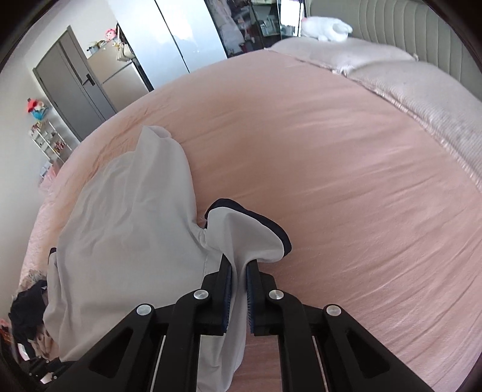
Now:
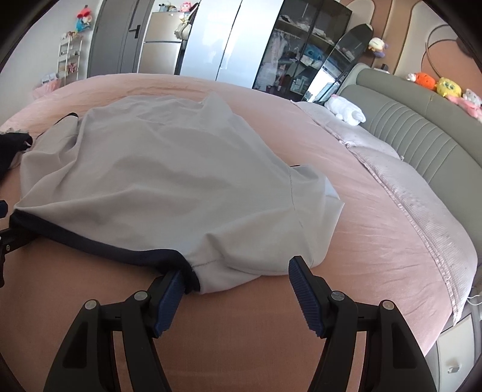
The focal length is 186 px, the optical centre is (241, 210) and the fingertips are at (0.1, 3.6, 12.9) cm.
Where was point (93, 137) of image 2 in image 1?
[70, 272]
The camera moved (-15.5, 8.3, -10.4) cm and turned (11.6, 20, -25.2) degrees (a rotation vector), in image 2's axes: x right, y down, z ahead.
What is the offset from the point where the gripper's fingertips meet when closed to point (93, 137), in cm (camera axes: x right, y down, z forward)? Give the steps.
In image 1: (70, 272)
Lens distortion: too large to triangulate
Depth by eye ≈ 16.7 cm
Right of the camera ≈ -18.7 cm
Down from the camera ≈ -9.2 cm
From the fingertips = (right, down, depth) − fingertips = (-18.7, -9.2, 16.7) − (0.1, 3.6, 12.9) = (-18.8, -12.8, 3.8) cm
Would the fingertips close on that exact spot? no
